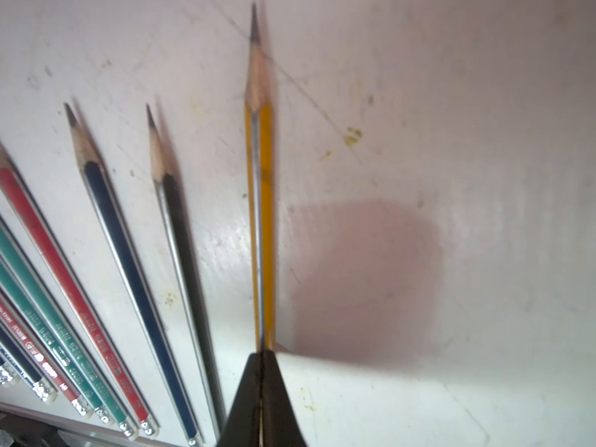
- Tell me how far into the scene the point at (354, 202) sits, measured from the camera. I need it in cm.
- roughly 7.3 centimetres
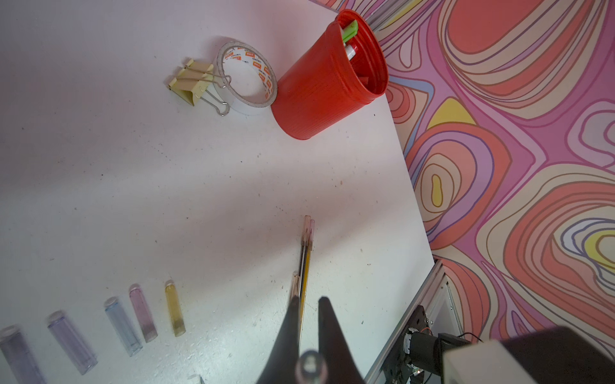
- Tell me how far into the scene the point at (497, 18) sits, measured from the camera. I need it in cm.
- roughly 48.6 centimetres
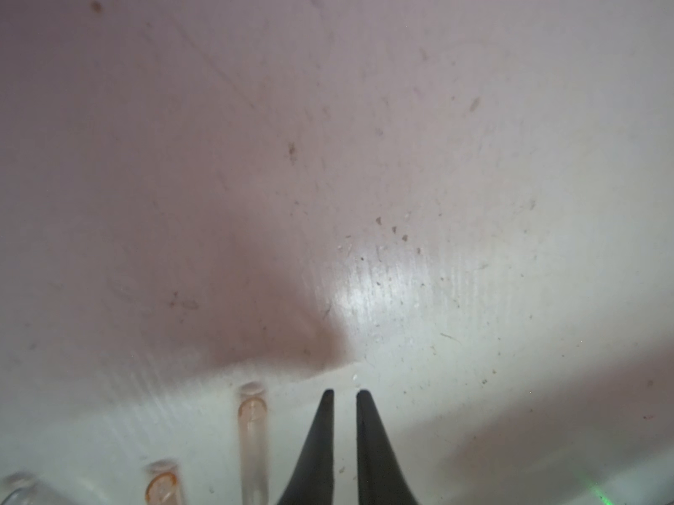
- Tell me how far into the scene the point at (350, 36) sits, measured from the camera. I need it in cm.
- roughly 7.0 centimetres
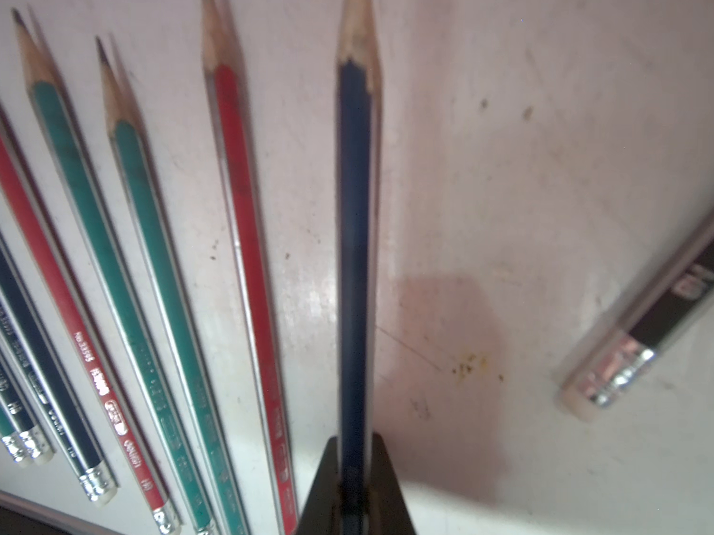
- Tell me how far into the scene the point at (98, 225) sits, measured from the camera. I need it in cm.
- roughly 9.8 centimetres
